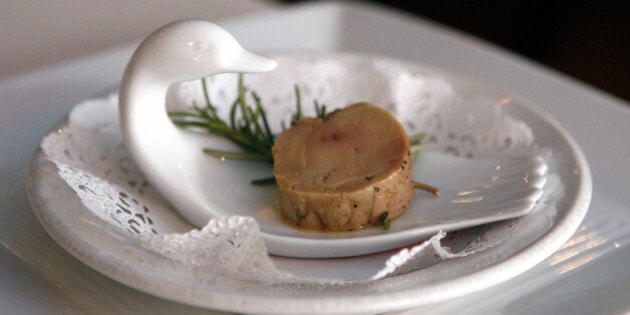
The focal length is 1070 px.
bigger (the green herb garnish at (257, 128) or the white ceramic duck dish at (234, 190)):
the white ceramic duck dish
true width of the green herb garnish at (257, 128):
2.6 cm
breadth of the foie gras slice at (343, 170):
3.7 cm
